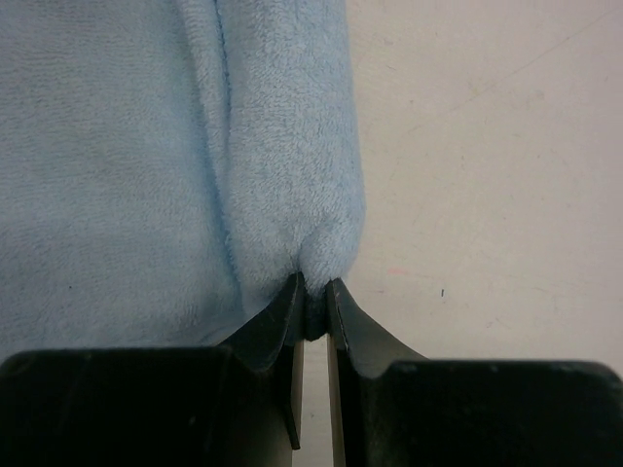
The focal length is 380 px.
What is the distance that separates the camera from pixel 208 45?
0.495ft

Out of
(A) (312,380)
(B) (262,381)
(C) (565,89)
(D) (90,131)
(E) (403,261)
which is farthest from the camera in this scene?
(C) (565,89)

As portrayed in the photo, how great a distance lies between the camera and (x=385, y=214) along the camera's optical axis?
0.640 feet

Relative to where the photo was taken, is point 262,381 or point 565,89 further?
point 565,89

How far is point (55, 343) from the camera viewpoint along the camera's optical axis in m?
0.135

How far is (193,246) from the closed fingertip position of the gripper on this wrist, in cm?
5.2

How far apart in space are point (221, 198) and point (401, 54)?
121 millimetres

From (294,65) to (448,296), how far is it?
0.145 metres

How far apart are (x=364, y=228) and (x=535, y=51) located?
0.565ft

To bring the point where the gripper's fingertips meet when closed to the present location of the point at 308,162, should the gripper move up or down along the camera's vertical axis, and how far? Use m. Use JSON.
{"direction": "up", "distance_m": 0.049}

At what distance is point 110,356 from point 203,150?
133 millimetres

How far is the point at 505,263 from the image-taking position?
0.235m

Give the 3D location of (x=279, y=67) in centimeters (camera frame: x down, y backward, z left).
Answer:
(-6.8, -15.0, 1.6)

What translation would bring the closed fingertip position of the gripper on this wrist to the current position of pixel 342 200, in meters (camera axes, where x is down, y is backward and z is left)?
(-0.034, -0.007, -0.011)

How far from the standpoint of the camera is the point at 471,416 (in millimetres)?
31

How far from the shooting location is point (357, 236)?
16.3cm

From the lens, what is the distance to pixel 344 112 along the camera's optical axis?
16.4cm

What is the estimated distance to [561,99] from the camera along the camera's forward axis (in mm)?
255

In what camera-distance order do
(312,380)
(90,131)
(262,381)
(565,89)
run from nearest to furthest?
1. (262,381)
2. (90,131)
3. (312,380)
4. (565,89)

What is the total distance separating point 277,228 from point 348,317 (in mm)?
63

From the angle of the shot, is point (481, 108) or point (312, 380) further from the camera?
point (481, 108)

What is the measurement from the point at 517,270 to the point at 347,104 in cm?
15.6

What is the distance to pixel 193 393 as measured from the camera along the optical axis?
1.25 inches

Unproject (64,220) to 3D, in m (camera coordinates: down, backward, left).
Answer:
(-0.007, -0.135, 0.091)

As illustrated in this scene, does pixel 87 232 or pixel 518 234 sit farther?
pixel 518 234

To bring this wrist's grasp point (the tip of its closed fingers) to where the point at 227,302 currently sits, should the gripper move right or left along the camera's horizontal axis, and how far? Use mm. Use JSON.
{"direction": "left", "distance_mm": 38}

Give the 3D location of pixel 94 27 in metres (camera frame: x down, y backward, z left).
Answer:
(-0.077, -0.137, 0.082)
